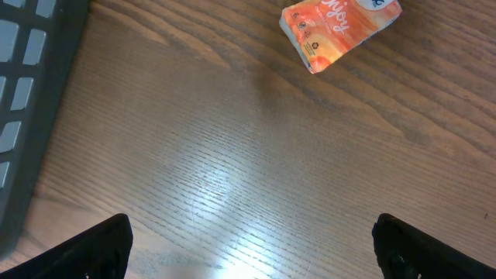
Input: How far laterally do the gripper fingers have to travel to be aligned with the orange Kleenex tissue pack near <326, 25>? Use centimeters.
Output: right by 5.5
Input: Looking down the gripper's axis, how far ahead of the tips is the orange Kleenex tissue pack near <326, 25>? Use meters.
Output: 0.125
